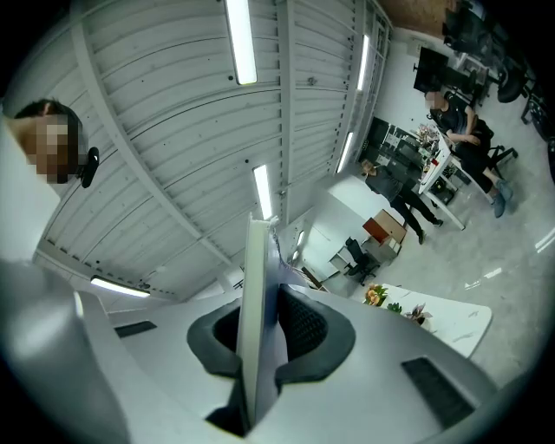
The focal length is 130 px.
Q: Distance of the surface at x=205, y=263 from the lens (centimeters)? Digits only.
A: 303.8
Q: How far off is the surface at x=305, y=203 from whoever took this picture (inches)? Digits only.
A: 174.1
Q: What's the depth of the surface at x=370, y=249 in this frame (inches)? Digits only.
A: 112.6
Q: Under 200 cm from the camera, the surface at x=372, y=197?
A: Nope.
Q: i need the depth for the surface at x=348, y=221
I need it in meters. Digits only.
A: 3.544
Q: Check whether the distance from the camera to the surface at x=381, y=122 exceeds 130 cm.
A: Yep.
